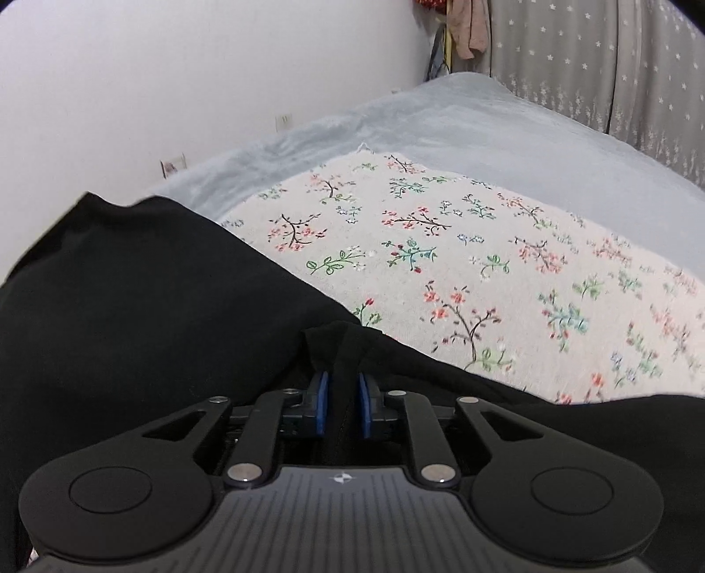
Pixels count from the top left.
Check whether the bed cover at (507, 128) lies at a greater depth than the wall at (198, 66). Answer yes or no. No.
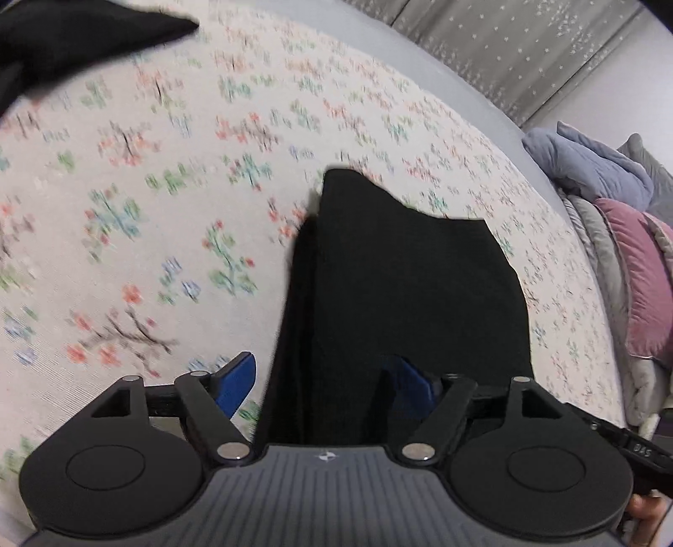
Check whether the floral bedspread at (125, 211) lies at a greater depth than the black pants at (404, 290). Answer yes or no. No.
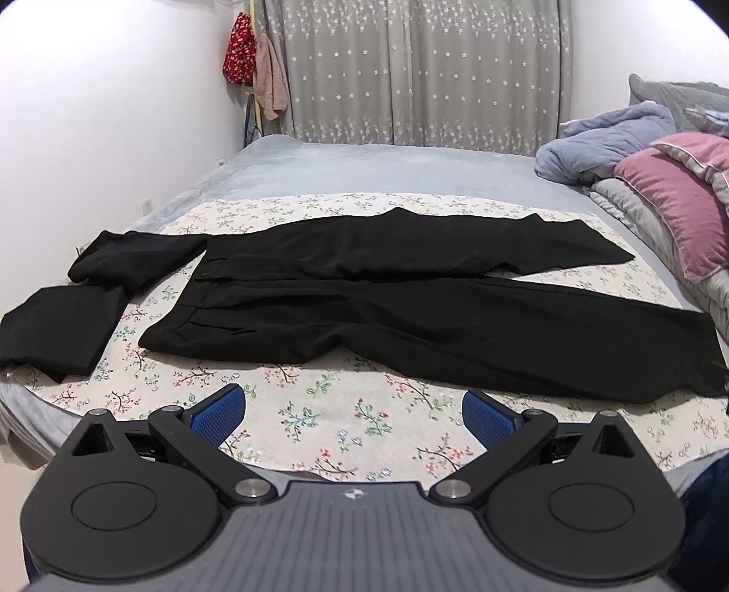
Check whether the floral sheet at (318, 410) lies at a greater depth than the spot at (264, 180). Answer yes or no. No.
